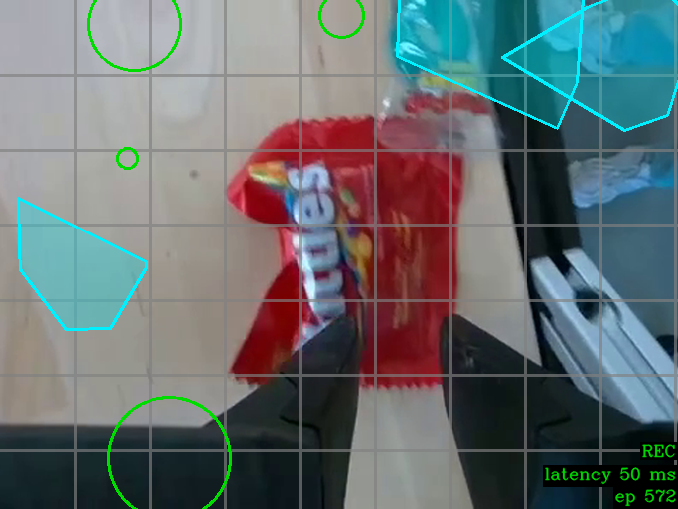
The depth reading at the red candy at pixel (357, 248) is one hundred twenty-five millimetres.
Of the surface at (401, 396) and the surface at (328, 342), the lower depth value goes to the surface at (328, 342).
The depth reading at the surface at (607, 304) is one hundred thirty-seven millimetres.
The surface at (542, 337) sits one hundred forty-six millimetres from the camera.
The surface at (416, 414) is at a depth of one hundred forty-seven millimetres.
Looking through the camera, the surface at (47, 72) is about one hundred twenty-four millimetres away.
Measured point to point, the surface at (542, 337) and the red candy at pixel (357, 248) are seventy-one millimetres apart.
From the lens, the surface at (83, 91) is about one hundred twenty-five millimetres away.
